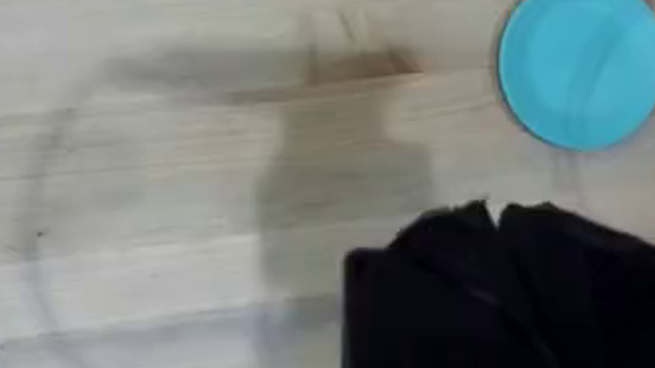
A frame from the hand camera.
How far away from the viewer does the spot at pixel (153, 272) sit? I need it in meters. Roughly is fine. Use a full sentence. The spot at pixel (153, 272) appears at a camera distance of 0.46 m.
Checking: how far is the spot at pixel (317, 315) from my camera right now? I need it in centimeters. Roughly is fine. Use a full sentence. The estimated depth of the spot at pixel (317, 315) from the camera is 48 cm.
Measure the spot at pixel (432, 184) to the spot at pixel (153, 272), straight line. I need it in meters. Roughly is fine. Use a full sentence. The distance separating the spot at pixel (432, 184) and the spot at pixel (153, 272) is roughly 0.19 m.
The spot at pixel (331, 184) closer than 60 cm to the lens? Yes
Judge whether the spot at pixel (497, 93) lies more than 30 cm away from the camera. Yes
